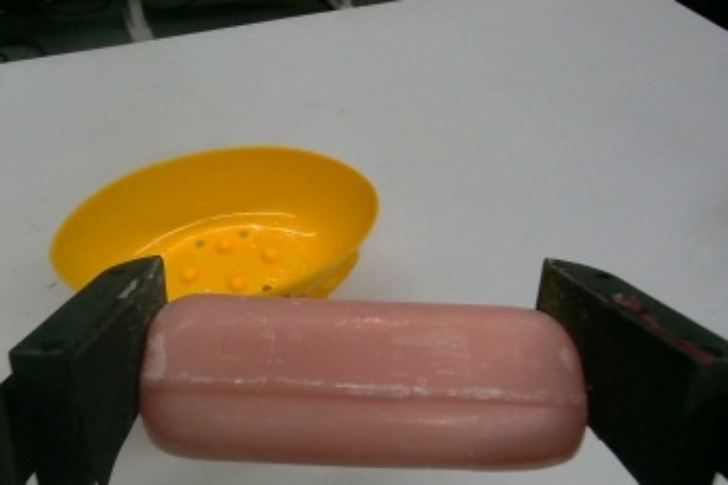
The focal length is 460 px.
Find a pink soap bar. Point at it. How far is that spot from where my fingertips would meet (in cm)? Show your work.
Where the fingertips would meet: at (344, 286), depth ≈ 11.4 cm
Pink soap bar: at (311, 381), depth ≈ 7.2 cm
Forward = object depth - fingertip depth = 7.2 - 11.4 = -4.2 cm
Right of the fingertips ≈ -0.8 cm
Down from the fingertips ≈ 1.2 cm
Total distance = sqrt(forward^2 + right^2 + down^2) = sqrt((-4.2)^2 + (-0.8)^2 + 1.2^2) = 4.4 cm
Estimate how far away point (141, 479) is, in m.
0.175
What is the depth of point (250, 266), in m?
0.206
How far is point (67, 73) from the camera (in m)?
0.313
